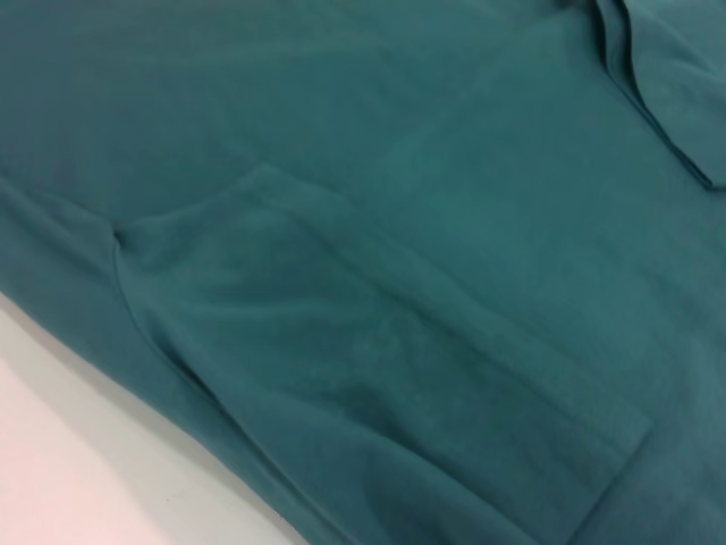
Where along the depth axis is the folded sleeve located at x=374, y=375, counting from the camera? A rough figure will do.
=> 25 centimetres.
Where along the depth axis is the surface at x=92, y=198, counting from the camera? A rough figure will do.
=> 29 centimetres.
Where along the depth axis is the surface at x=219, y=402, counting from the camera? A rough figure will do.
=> 24 centimetres.
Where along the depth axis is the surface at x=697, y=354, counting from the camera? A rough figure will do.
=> 26 centimetres.
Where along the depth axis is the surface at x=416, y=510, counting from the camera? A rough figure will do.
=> 22 centimetres.
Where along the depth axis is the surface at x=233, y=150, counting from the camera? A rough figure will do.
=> 31 centimetres.
